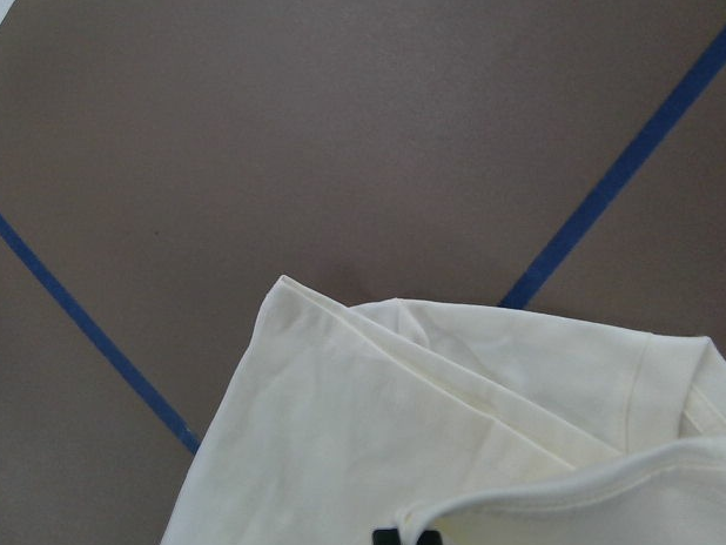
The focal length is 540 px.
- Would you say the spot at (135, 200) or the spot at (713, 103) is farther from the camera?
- The spot at (135, 200)
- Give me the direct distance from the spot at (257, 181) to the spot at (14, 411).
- 22.1 cm
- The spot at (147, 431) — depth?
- 31.5 cm
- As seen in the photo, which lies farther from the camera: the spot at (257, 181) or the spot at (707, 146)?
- The spot at (257, 181)
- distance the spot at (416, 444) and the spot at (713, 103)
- 20.1 cm
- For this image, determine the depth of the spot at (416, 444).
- 25.5 cm
